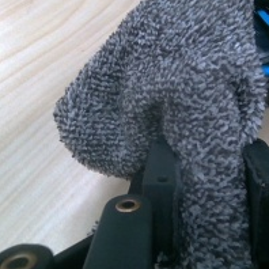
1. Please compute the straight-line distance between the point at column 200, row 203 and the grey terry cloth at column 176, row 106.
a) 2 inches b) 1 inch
b
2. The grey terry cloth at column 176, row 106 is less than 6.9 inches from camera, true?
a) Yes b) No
a
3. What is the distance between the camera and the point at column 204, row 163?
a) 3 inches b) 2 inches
a
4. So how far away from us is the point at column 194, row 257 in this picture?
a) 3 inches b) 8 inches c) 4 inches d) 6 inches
a
